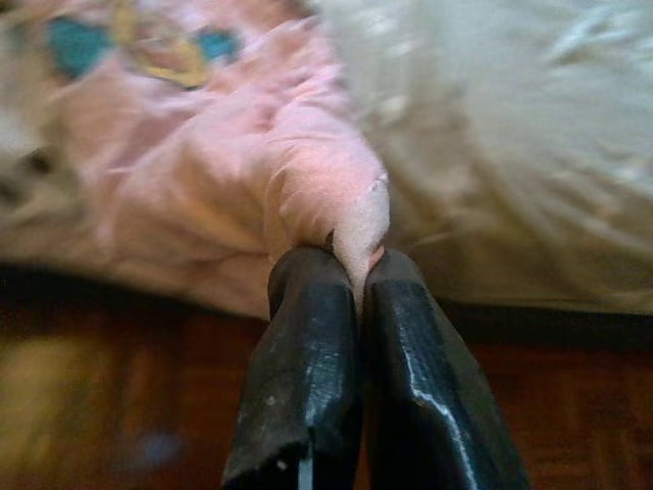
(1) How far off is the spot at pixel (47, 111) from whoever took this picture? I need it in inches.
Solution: 11.9
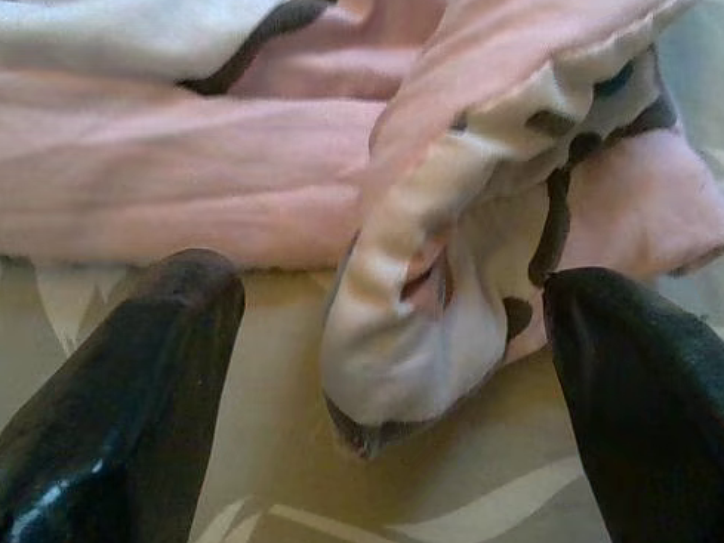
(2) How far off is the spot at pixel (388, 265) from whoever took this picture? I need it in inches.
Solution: 4.1
